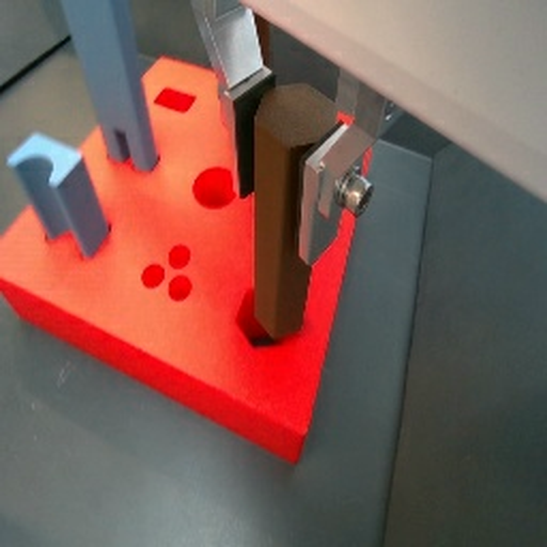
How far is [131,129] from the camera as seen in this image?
0.245 meters

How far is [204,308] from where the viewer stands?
0.693 ft

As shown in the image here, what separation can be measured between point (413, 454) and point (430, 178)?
0.232m

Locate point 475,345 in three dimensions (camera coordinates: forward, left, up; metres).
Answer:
(0.217, -0.137, -0.035)

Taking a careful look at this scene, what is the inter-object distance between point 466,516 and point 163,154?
0.275m

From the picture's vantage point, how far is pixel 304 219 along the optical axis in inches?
5.36

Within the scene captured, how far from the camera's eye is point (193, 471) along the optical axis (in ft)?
0.702

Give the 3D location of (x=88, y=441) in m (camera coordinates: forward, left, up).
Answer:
(0.220, 0.119, -0.084)

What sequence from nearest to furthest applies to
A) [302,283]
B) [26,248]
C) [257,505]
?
[302,283], [257,505], [26,248]

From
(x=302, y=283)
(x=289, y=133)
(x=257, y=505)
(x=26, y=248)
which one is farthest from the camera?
(x=26, y=248)

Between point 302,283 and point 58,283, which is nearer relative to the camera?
point 302,283

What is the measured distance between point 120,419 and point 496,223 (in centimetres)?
29.9

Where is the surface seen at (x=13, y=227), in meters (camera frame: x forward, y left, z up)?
(0.236, 0.181, 0.025)

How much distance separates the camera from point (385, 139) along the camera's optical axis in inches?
14.81

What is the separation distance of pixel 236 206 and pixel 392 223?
0.522 ft

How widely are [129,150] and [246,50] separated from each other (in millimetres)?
172

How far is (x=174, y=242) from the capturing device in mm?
235

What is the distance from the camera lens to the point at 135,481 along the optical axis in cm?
21.0

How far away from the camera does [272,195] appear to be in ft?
0.472

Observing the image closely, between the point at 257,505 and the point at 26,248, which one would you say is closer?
the point at 257,505

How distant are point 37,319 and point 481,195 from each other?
0.363 m

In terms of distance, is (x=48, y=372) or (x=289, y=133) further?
(x=48, y=372)

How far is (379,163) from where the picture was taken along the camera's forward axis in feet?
1.184
